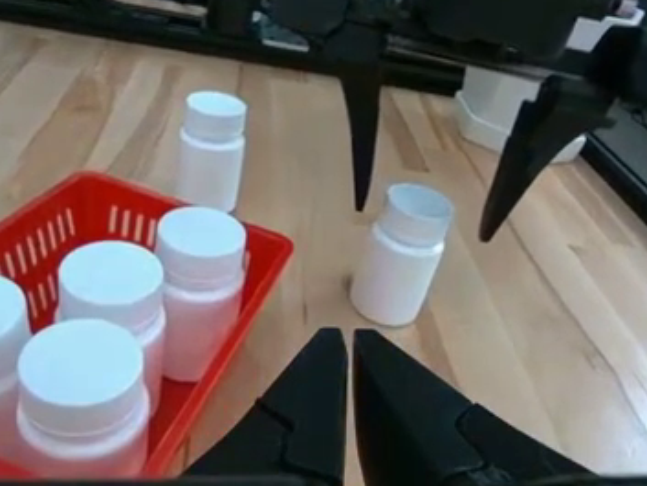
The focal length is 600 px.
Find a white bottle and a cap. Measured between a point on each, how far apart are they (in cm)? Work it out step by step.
White bottle: at (404, 244), depth ≈ 30.4 cm
Cap: at (81, 360), depth ≈ 17.8 cm
Offset across the image ≈ 12.2 cm
Depth offset = 30.4 - 17.8 = 12.6 cm
Distance = √(offset across the image² + depth offset²) = √(12.2² + 12.6²) = 17.5 cm
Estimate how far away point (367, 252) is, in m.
0.323
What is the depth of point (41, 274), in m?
0.270
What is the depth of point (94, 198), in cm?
29.0
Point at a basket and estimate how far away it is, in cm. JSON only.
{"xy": [94, 208], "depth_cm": 29.1}
